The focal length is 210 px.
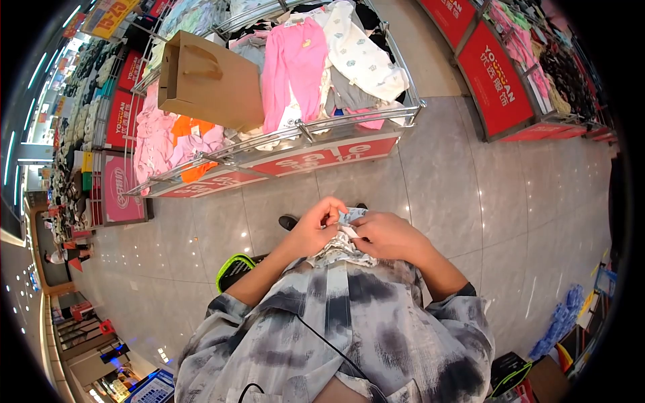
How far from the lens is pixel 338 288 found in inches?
11.44

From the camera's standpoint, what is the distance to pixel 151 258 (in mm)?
1959

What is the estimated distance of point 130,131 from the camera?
84.2 centimetres

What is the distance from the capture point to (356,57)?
57.3cm

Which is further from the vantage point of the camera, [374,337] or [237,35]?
[237,35]

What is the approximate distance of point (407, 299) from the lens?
9.98 inches

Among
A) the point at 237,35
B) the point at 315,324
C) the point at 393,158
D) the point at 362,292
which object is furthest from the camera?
the point at 393,158

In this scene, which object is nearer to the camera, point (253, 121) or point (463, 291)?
point (463, 291)

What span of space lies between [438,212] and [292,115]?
1165mm

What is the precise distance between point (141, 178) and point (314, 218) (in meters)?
1.158

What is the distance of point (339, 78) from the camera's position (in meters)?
0.602

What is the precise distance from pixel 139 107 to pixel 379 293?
1607 mm

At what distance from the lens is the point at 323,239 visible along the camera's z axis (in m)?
0.345

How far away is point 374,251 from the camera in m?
0.329

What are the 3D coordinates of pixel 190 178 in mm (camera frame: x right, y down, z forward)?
(-554, -125, 822)

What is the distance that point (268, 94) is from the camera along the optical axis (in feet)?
2.233

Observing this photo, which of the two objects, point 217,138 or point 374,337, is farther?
point 217,138

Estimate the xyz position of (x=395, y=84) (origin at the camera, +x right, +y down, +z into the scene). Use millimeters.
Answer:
(266, -384, 528)

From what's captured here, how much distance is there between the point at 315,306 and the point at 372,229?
0.152 m

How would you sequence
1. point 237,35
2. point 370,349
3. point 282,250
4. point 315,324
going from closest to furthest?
point 370,349, point 315,324, point 282,250, point 237,35

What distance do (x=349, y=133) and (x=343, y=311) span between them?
1.960 feet

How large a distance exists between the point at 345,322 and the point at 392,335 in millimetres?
62

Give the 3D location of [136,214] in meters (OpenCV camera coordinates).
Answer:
(-1.801, 0.089, 1.558)
